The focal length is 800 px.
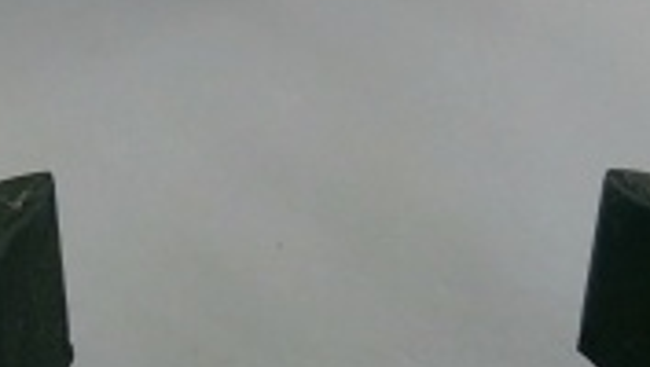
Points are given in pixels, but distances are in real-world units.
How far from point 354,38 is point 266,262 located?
0.285 feet

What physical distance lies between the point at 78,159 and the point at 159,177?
0.069ft

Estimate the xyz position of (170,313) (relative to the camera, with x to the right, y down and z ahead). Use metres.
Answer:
(-0.034, 0.029, 0.172)

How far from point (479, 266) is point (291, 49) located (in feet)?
0.280

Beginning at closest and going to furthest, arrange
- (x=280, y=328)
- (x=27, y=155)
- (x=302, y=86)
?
1. (x=280, y=328)
2. (x=27, y=155)
3. (x=302, y=86)

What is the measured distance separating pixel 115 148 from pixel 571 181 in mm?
120

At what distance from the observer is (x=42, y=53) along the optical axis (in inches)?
8.63

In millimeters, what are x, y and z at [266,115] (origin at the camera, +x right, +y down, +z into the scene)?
(-16, -18, 216)

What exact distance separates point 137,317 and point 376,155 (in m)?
0.078

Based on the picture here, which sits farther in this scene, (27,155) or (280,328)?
(27,155)

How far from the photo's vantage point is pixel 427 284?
0.188 metres

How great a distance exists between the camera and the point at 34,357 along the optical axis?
0.091 m

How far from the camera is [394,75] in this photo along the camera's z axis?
0.769ft

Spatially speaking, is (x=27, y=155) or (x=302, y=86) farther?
(x=302, y=86)

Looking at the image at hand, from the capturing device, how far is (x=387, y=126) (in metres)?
0.220

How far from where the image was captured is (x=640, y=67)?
25.4 centimetres

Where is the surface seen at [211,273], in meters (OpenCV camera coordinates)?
(-0.026, 0.021, 0.180)

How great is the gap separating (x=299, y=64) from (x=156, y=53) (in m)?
0.041

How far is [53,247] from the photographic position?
99 mm

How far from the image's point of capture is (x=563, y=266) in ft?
0.648

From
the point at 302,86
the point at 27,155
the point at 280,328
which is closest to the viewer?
the point at 280,328

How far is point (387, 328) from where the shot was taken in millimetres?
178
